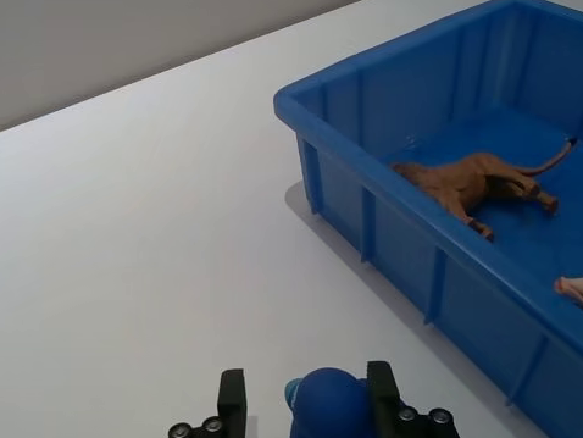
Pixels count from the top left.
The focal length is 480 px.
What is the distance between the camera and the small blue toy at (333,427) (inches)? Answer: 5.5 in
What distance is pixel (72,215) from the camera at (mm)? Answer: 291 mm
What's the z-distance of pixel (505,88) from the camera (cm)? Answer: 31.0 cm
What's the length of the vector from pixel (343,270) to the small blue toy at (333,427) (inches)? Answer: 4.2 in
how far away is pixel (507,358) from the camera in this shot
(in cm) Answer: 17.0 cm
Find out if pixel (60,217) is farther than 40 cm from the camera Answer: no
